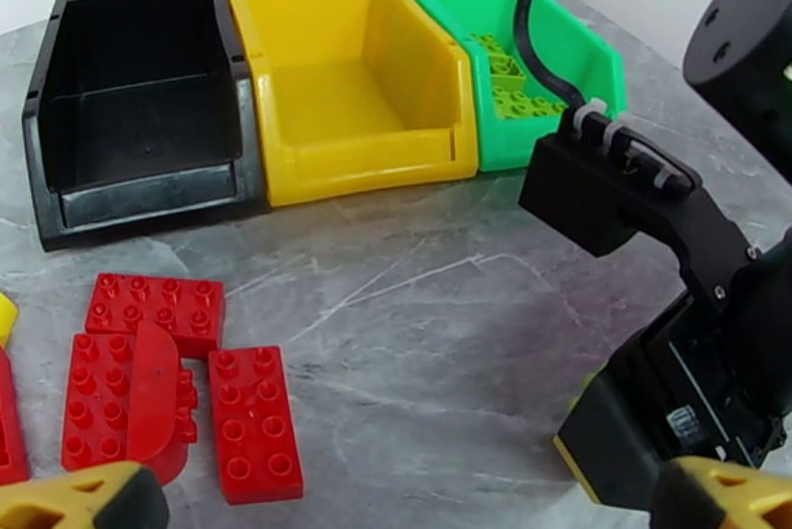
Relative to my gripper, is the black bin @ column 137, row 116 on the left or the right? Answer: Left.
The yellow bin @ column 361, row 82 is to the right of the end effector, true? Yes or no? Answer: No.
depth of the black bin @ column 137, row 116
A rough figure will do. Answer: 351 mm.
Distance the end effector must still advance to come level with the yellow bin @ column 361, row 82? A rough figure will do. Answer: 356 mm.
